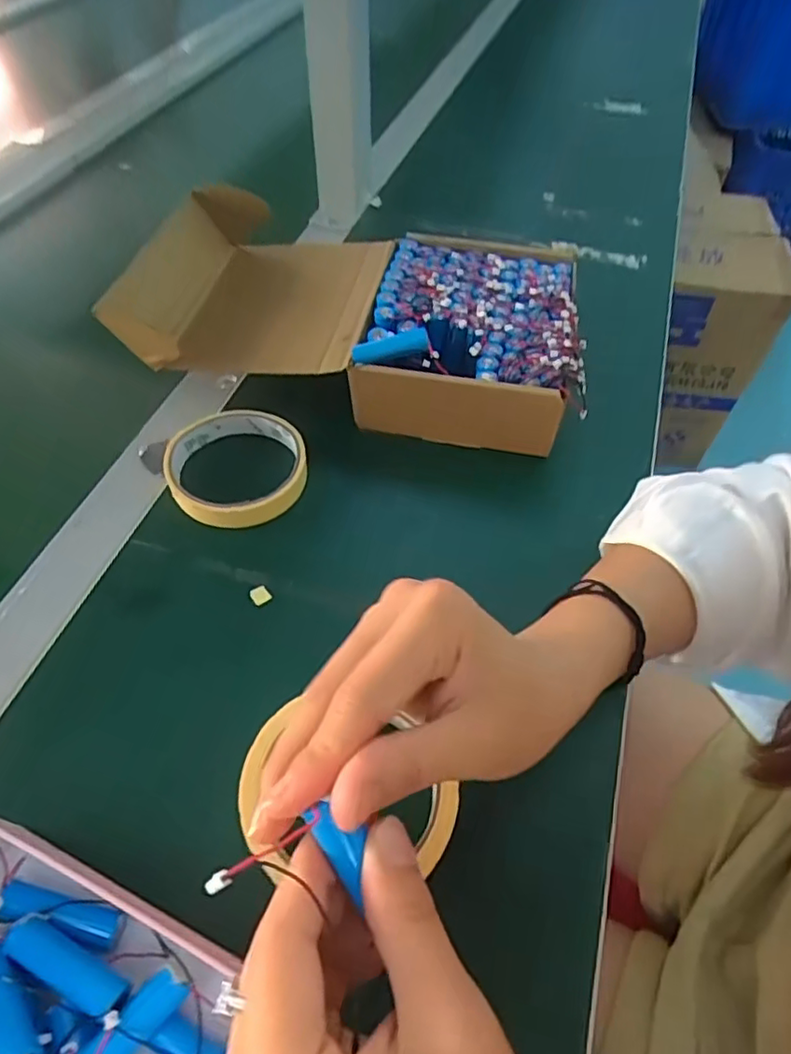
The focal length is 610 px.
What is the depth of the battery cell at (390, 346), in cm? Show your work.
Edges: (351, 360), (428, 338)
True size ≈ 5.0 cm
Apparent size = √((428 - 351)² + (360 - 338)²) = 80 px
Distance from the camera = focal length · true size / apparent size = 610 · 5.0 / 80 = 38.1 cm
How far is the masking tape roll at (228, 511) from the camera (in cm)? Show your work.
Edges: (162, 469), (307, 469)
True size ≈ 9.2 cm
Apparent size = 307 - 162 = 145 px
Distance from the camera = focal length · true size / apparent size = 610 · 9.2 / 145 = 38.7 cm
